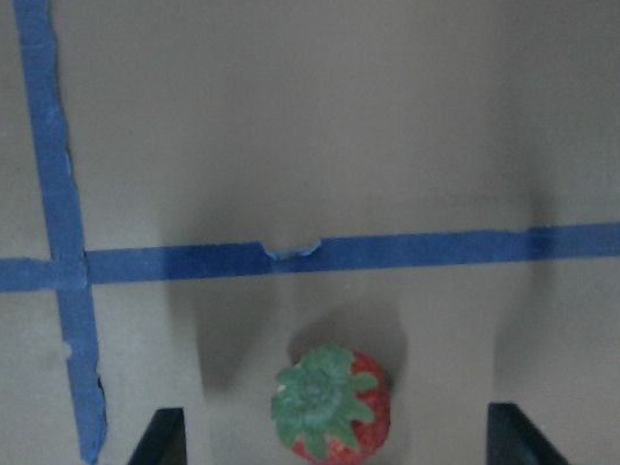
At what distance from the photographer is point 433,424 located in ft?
0.554

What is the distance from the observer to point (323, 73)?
0.465 feet

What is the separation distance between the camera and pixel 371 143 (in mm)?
147

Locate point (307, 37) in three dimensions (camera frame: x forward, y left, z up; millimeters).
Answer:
(139, 1, 51)

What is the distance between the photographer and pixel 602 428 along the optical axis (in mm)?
173

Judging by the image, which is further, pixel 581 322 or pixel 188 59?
pixel 581 322

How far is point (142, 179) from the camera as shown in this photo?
14.5 cm

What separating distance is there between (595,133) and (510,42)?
0.035 meters

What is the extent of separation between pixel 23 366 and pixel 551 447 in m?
0.143

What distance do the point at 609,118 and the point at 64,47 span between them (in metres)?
0.147

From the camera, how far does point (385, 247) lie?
154 millimetres

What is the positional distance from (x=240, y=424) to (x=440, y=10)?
0.431 feet

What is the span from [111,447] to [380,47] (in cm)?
14.1

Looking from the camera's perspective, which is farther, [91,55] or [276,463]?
[276,463]

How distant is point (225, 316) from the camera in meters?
0.156

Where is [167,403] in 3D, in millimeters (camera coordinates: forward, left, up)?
(161, 43, -52)

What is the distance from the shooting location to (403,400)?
0.166 m

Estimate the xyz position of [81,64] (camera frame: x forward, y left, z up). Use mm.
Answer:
(137, 59, 44)

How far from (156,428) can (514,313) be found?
4.18 inches

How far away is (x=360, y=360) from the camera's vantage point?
0.482 feet
